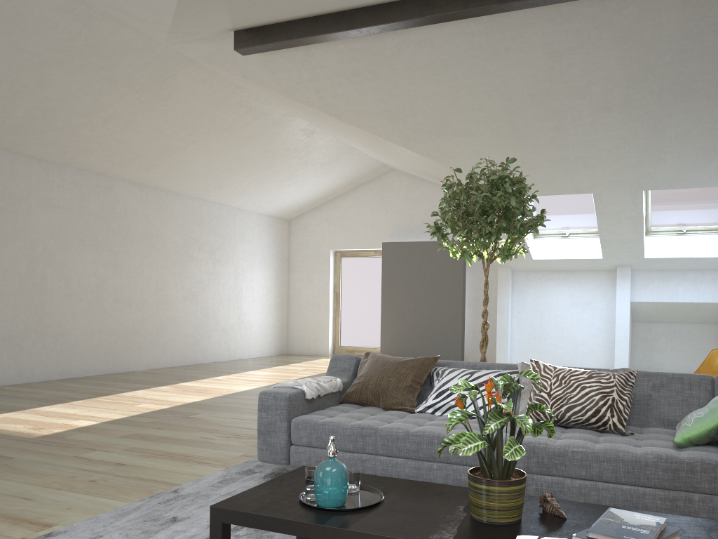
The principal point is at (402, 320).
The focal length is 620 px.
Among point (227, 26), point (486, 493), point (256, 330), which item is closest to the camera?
point (486, 493)

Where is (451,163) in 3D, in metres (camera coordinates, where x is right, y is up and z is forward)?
(0.61, 1.94, 7.65)

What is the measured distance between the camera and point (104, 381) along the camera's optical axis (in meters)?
7.94

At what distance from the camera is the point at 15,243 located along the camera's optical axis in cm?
745

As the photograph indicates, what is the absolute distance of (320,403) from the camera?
366cm

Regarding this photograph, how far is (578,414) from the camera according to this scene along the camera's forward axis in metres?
3.12

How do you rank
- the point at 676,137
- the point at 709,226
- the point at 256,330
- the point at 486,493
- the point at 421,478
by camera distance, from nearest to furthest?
the point at 486,493 → the point at 421,478 → the point at 676,137 → the point at 709,226 → the point at 256,330

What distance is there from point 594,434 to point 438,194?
910cm

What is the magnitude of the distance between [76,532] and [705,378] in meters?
3.16

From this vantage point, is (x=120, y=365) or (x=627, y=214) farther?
(x=120, y=365)

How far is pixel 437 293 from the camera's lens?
1138cm

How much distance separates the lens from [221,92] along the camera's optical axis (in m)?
7.62

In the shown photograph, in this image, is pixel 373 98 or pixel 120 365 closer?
pixel 373 98

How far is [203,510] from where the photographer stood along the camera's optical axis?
3.03m

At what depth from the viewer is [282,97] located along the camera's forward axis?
7.15m

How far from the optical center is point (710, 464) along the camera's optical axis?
101 inches

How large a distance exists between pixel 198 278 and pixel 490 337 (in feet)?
17.1

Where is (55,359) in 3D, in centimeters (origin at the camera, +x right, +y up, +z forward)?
(-445, -49, 799)

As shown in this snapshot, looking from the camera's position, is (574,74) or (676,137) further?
(676,137)

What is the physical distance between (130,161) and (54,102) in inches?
69.1

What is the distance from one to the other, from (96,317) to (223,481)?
603 centimetres

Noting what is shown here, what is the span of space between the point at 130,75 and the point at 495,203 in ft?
16.3

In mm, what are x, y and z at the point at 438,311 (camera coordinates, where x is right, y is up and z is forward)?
(667, 168, 11377)
